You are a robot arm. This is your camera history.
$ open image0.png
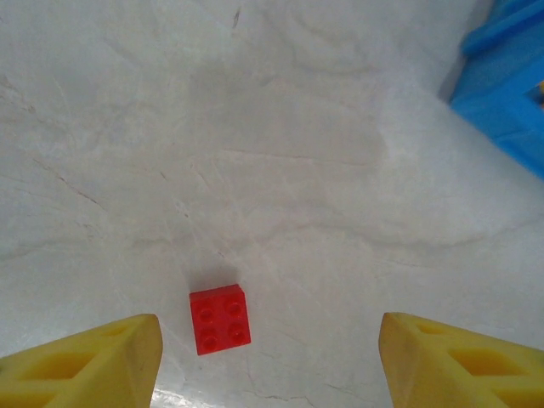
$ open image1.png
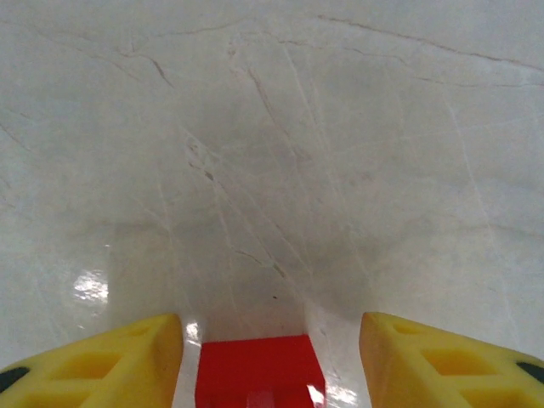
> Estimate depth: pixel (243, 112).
8.3 cm
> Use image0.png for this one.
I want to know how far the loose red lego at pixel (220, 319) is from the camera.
19.0 cm
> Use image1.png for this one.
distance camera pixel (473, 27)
8.4 cm
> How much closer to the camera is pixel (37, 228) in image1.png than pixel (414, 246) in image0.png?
16.2 cm
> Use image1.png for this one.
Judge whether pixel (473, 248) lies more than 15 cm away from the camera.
no
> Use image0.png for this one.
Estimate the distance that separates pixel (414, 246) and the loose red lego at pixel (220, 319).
15.0 cm
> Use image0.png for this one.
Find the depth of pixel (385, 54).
23.6 cm
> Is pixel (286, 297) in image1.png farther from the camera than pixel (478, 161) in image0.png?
no
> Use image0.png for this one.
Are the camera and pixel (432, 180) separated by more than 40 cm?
no
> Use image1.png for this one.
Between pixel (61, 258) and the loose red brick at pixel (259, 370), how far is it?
5.8 cm
